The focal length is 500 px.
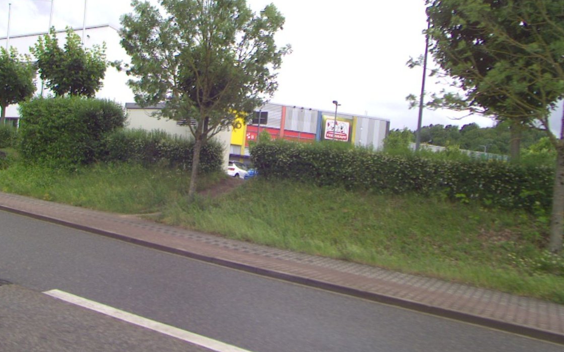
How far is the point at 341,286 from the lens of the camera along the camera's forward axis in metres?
8.47

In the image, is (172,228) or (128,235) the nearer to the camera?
(128,235)

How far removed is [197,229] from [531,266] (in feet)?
26.2

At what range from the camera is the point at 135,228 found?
42.0 ft

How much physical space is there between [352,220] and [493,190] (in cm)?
374

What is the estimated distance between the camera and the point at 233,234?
1301 cm

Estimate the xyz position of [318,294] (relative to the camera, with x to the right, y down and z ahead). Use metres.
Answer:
(0.57, 1.84, 8.14)

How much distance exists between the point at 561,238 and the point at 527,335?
4447 mm

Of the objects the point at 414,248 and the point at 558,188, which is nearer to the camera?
the point at 558,188

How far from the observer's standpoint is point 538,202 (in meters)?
13.6

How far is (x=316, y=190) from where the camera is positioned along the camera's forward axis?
52.0 ft

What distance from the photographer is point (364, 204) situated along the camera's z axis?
1496cm

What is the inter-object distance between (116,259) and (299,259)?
408 cm

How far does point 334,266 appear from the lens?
34.9ft

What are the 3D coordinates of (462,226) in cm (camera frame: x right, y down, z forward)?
(463, 127, 1373)

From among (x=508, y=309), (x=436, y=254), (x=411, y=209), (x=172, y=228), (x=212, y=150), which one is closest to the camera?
(x=508, y=309)

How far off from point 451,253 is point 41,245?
9381mm

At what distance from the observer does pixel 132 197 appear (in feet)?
54.1

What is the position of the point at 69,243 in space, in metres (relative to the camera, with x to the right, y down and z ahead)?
(-4.38, 1.34, 9.70)

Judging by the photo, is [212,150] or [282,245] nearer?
[282,245]

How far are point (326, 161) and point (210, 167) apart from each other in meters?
4.39

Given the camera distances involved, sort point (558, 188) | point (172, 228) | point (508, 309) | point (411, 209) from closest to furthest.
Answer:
1. point (508, 309)
2. point (558, 188)
3. point (172, 228)
4. point (411, 209)

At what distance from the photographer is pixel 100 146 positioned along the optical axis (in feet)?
63.4
